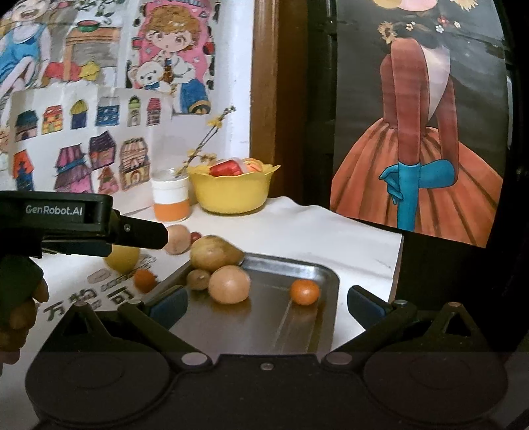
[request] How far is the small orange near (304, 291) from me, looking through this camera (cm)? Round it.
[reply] The small orange near (304, 291) appears at a camera distance of 27 cm.
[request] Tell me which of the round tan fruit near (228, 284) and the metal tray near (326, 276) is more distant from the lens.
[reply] Depth comparison of the round tan fruit near (228, 284) and the metal tray near (326, 276): the farther is the metal tray.
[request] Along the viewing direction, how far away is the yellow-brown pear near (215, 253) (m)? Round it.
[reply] The yellow-brown pear near (215, 253) has a depth from the camera of 0.31 m.
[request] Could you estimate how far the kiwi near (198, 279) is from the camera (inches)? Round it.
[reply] In this image, the depth of the kiwi near (198, 279) is roughly 11 in.
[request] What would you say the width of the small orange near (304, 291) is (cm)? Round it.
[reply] The small orange near (304, 291) has a width of 4 cm.
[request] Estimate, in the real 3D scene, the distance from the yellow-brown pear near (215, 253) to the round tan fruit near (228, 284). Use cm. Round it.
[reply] A straight line from the yellow-brown pear near (215, 253) to the round tan fruit near (228, 284) would be 6 cm long.
